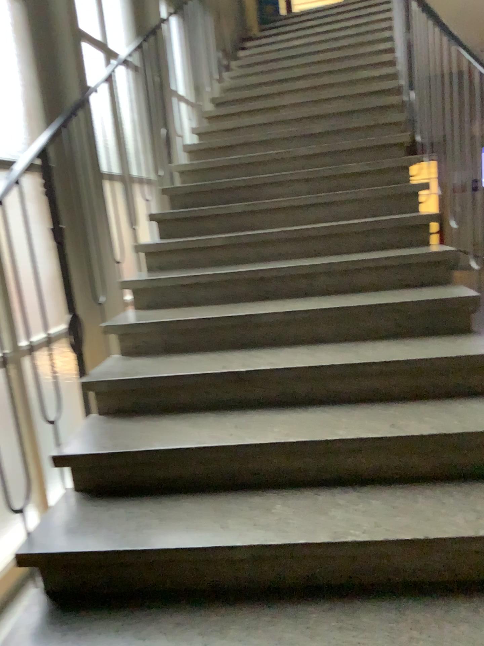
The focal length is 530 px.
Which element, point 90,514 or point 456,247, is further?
point 456,247

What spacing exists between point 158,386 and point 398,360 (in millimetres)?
915

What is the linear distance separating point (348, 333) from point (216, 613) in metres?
1.23

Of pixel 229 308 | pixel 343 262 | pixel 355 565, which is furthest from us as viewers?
pixel 343 262

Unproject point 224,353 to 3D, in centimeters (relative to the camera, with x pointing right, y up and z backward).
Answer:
(-7, -15, -221)

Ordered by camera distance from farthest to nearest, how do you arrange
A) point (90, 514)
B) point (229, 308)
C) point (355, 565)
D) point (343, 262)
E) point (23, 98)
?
point (23, 98), point (343, 262), point (229, 308), point (90, 514), point (355, 565)

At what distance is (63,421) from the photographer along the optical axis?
2068 millimetres

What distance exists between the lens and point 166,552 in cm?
150

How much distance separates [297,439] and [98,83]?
2.35 m

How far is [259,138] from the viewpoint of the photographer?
3967 mm

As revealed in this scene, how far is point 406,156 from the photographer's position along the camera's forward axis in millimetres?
3236

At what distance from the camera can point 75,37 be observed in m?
2.94

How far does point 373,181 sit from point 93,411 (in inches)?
81.1

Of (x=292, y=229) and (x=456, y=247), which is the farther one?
(x=292, y=229)

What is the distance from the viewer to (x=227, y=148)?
156 inches

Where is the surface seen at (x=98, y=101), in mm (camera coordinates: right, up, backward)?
(-806, 1215, -3012)

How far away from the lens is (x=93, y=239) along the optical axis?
2971mm

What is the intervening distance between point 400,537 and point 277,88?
4.36 meters

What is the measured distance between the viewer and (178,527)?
157 cm

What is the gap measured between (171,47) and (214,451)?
3.31 meters

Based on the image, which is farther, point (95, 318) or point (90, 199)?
point (95, 318)

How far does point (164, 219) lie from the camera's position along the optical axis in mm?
3275

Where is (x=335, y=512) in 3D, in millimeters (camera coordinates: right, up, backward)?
(277, -575, -1562)
